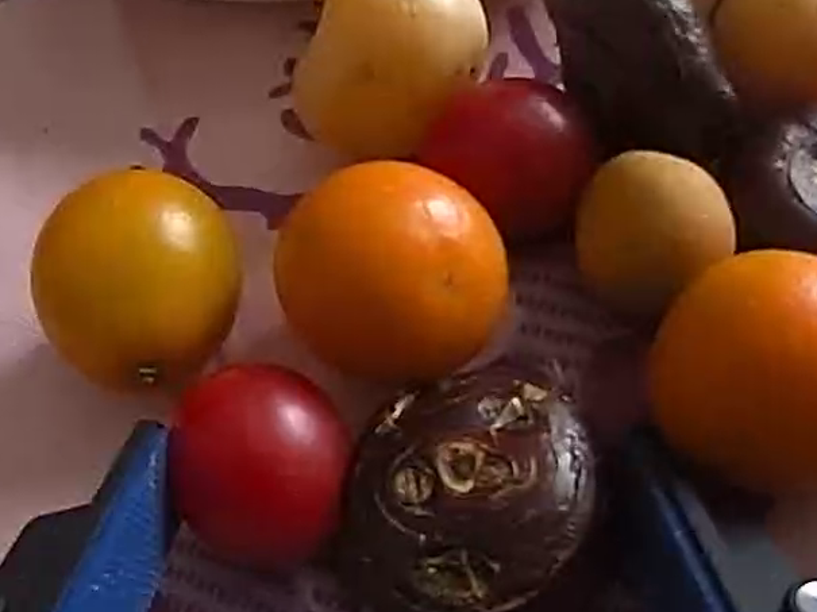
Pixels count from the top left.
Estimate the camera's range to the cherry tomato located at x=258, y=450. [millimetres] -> 109
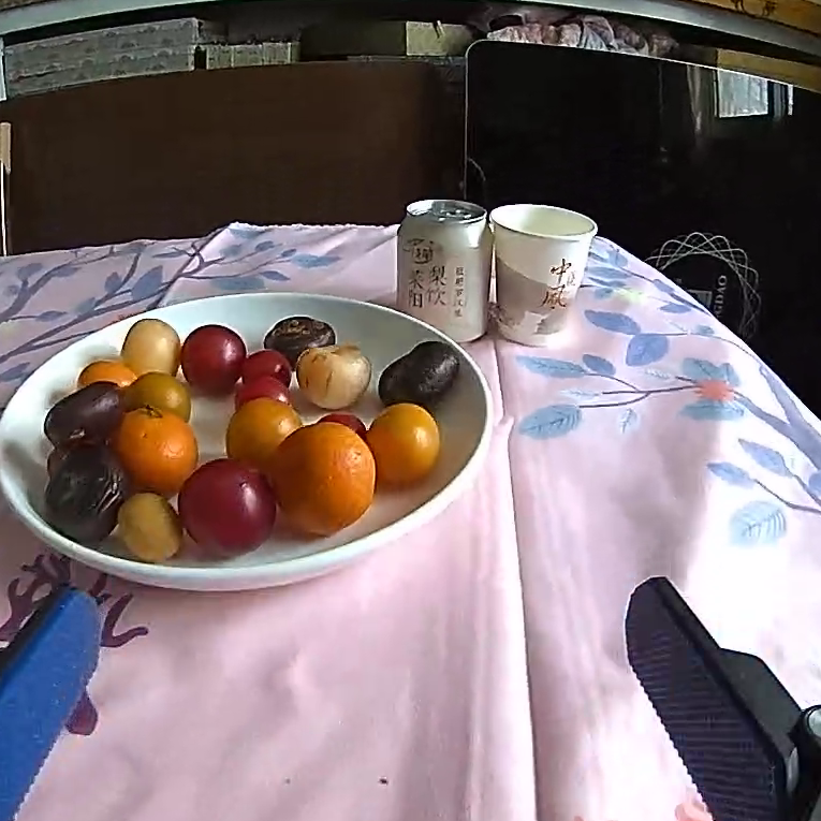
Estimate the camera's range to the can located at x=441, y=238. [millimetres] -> 409
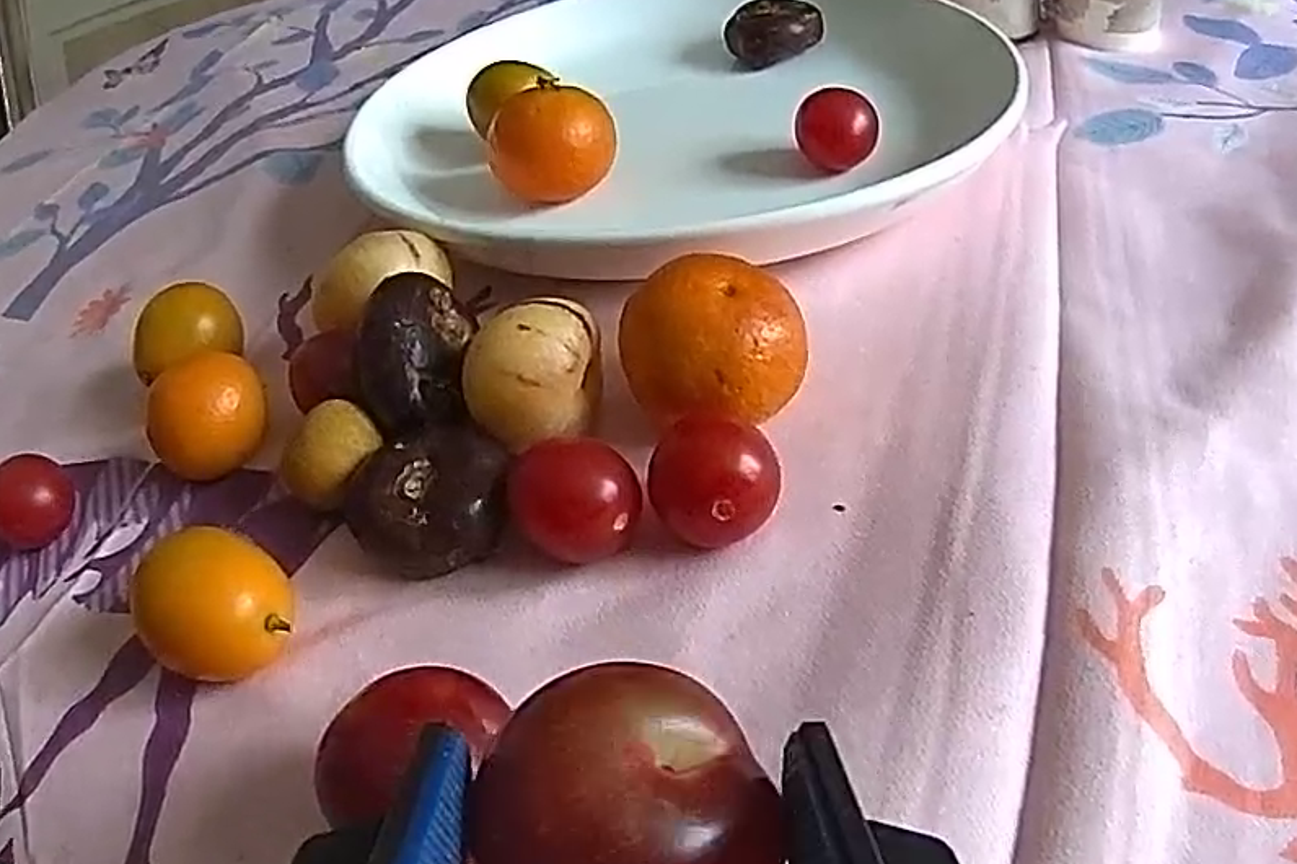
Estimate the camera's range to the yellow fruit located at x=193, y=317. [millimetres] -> 290
